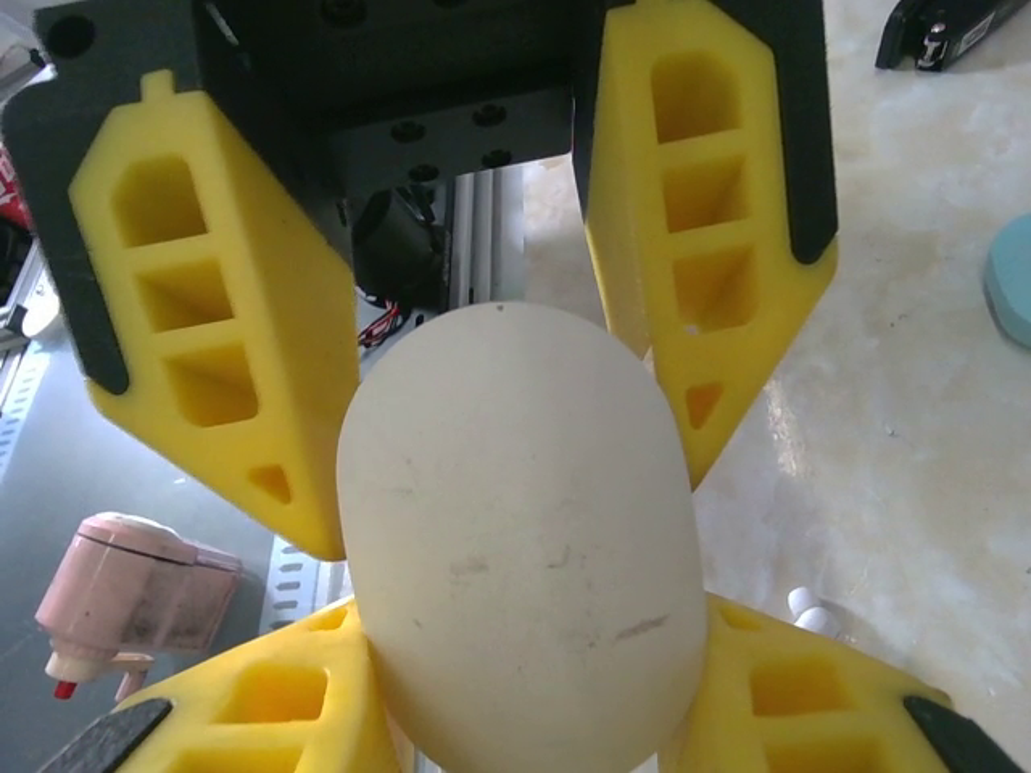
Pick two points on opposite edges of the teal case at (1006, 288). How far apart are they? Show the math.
Physical size ≈ 4.8 cm
Endpoints: (1006, 226), (1006, 337)
Size in the image = 337 - 226 = 111 px
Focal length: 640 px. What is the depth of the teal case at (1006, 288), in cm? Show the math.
Distance = focal length · physical size / size in the image = 640 · 4.8 / 111 = 27.7 cm
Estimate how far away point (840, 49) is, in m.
0.378
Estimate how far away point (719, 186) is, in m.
0.083
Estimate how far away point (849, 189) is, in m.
0.337
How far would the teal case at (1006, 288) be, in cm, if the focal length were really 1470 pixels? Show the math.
Distance = focal length · physical size / size in the image = 1470 · 4.8 / 111 = 63.6 cm
